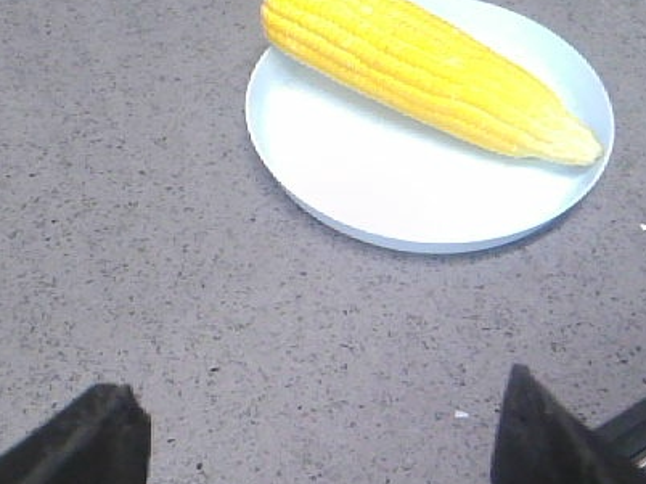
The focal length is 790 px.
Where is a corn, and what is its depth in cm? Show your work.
Pixel: (327, 15)
Opposite edges: (409, 115), (454, 28)
Size in pixels = sqrt((454 - 409)**2 + (115 - 28)**2) = 98 px
Physical size ~ 4.5 cm
Distance from the camera = focal length * physical size / size in pixels = 790 * 4.5 / 98 = 36.3 cm
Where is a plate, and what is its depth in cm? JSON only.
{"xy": [383, 177], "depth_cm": 38.1}
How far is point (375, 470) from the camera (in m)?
0.294
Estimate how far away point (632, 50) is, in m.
0.439
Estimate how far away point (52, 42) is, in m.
0.446
